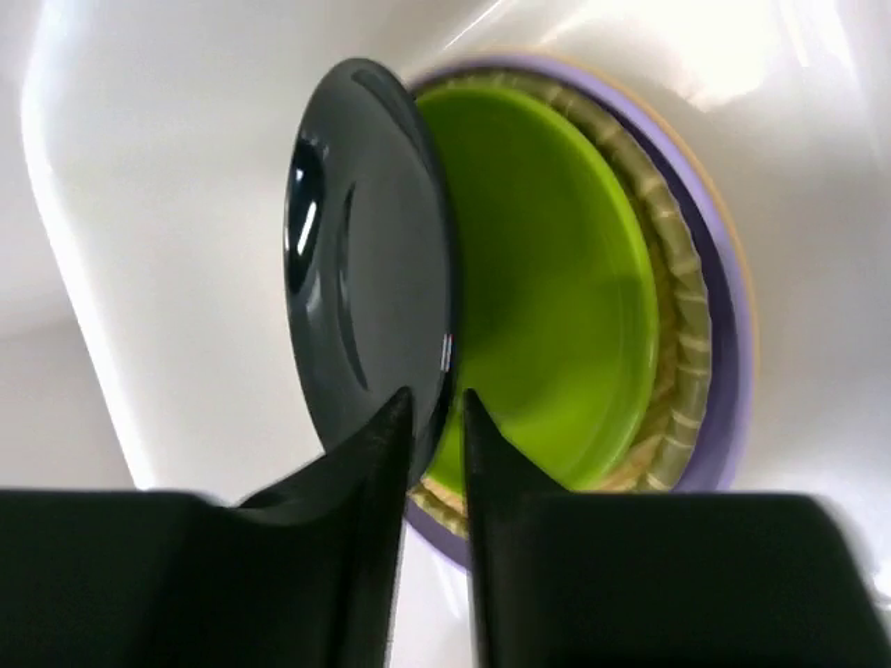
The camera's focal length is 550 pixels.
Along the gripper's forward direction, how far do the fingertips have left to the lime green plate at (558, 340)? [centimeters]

3.5cm.

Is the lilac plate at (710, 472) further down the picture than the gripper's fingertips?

Yes.

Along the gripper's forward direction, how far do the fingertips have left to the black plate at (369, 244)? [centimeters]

5.6cm.

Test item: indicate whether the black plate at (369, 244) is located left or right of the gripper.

Left.

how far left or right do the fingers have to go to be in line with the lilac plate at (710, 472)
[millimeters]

Right: 81mm.

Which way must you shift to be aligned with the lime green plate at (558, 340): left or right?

Right.

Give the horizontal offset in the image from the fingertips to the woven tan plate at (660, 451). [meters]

Right: 0.068m.

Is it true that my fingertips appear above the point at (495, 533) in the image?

Yes.

